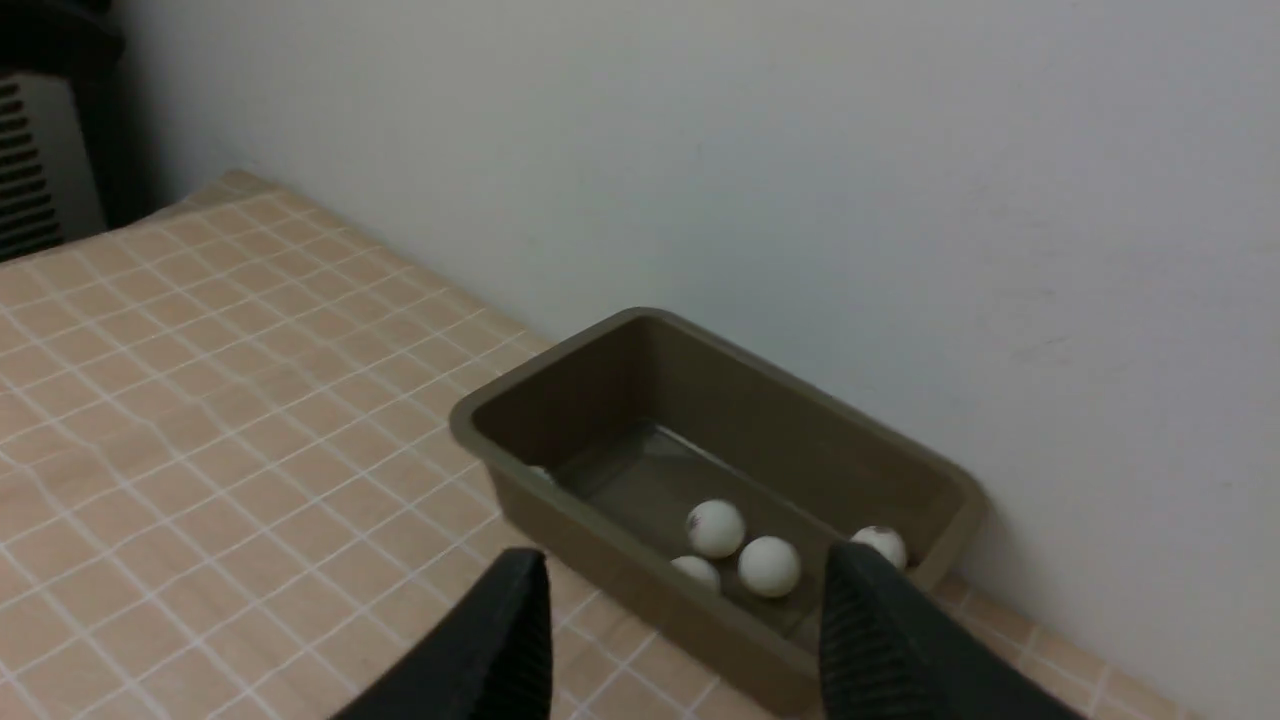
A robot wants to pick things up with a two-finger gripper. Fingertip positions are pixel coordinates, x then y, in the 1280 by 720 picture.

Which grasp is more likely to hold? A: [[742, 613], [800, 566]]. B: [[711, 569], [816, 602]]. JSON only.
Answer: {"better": "A", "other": "blocked"}

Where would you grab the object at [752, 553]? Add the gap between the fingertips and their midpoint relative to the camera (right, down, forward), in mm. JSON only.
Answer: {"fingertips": [[712, 597], [809, 562]], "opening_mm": 80, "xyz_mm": [69, 137, 611]}

